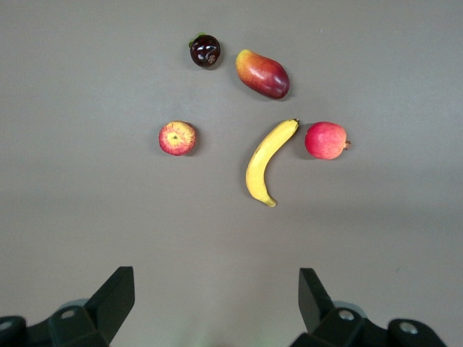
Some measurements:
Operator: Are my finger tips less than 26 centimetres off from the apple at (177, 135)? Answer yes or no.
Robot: no
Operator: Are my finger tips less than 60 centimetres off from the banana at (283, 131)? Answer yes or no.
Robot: yes
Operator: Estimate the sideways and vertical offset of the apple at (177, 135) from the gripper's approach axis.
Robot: 10.2 centimetres left, then 10.9 centimetres up
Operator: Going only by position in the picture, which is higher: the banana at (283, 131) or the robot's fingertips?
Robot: the banana at (283, 131)
